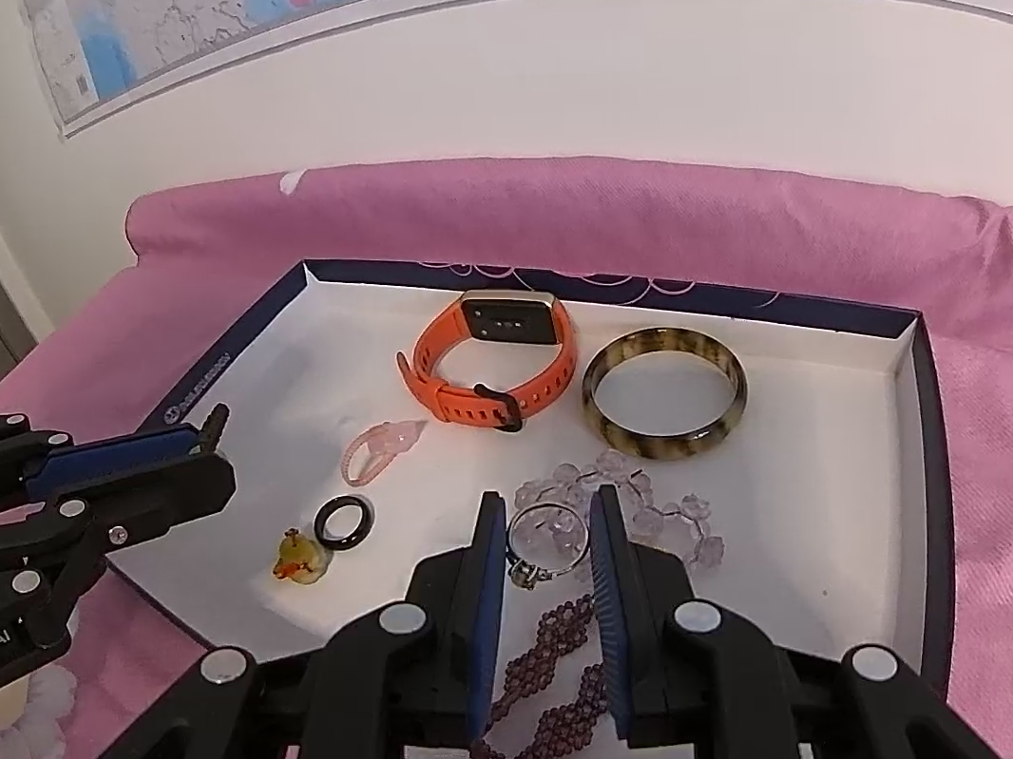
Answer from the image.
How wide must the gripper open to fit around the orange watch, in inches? 2.7
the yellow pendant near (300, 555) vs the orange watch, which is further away orange watch
